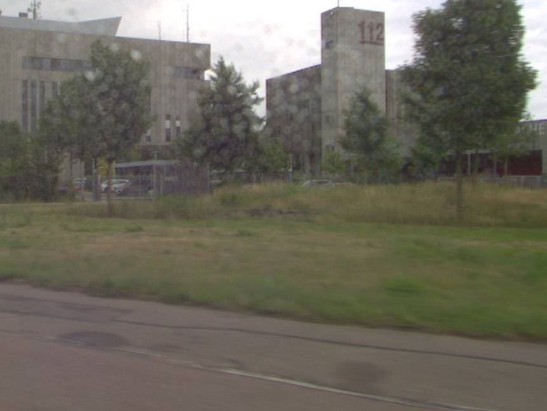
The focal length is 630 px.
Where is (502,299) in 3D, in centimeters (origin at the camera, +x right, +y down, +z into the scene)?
(247, 99, 774)

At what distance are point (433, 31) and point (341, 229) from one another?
6440 mm

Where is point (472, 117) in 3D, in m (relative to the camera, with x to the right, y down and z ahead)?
(6.16, -2.74, 21.65)

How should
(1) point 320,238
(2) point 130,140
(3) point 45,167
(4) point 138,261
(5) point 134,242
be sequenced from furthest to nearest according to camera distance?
(3) point 45,167
(2) point 130,140
(1) point 320,238
(5) point 134,242
(4) point 138,261

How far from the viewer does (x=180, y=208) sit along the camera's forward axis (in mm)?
23071

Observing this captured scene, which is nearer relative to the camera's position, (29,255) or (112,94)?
(29,255)

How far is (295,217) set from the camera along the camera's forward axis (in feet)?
75.0

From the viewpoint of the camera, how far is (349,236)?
1614cm

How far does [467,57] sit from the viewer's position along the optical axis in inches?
767

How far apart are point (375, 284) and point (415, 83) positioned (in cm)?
1304

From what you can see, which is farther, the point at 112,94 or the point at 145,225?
the point at 112,94

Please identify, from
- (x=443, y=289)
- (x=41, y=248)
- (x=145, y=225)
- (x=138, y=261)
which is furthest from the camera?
(x=145, y=225)

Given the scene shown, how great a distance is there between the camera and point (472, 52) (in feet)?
63.6

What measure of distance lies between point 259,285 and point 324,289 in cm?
95

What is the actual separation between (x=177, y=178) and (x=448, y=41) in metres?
35.0

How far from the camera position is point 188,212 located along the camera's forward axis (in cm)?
2274

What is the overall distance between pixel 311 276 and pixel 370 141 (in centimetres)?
3737

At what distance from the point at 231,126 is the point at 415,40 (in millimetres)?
19245

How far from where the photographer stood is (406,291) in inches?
310

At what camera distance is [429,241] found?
15.2 meters

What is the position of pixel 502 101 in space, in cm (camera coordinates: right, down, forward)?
(638, -289, 1959)

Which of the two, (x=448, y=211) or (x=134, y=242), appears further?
(x=448, y=211)

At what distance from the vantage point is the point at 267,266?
10.3m
